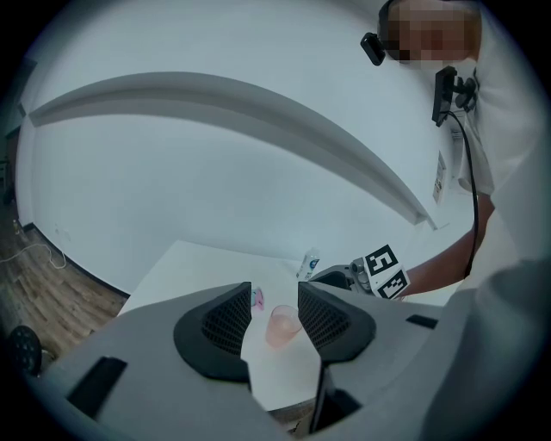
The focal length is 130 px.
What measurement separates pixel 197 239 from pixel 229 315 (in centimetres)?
67.3

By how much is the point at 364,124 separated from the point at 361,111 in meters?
0.070

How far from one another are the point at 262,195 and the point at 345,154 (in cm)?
55.5

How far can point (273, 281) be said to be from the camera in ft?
1.718

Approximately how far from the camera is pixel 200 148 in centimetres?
50.9

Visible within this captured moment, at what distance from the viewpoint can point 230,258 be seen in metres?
0.579

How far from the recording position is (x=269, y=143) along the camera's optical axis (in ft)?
1.885

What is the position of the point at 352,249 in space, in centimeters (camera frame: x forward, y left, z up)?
(89.3, -57.0, -21.2)

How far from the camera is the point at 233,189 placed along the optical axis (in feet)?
1.962

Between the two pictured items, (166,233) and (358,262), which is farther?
(166,233)

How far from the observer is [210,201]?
587 mm

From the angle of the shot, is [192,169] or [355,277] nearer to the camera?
[355,277]

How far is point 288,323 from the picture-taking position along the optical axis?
0.831ft

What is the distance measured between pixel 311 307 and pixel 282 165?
0.638 metres

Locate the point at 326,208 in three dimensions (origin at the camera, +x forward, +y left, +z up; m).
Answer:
(0.741, -0.294, 0.079)

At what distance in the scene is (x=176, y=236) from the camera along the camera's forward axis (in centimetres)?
59.0

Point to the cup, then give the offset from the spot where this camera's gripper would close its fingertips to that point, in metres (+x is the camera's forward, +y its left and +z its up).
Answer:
(284, 324), offset (0.139, -0.009, -0.179)
